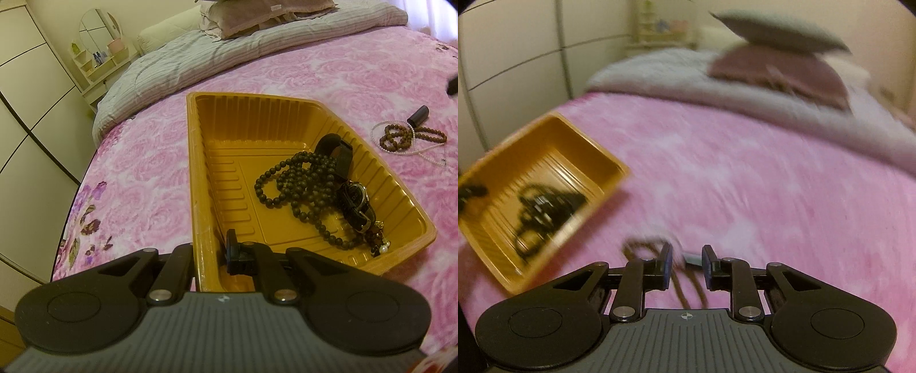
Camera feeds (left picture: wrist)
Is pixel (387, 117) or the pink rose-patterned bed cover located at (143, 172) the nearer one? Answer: pixel (387, 117)
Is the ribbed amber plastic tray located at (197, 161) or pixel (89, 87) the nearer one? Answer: the ribbed amber plastic tray located at (197, 161)
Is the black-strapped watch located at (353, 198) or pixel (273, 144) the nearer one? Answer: the black-strapped watch located at (353, 198)
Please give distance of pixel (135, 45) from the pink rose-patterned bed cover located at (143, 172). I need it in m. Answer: 1.807 meters
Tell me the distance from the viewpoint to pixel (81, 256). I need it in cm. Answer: 33.3 centimeters
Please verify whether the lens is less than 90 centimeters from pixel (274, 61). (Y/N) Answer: Y
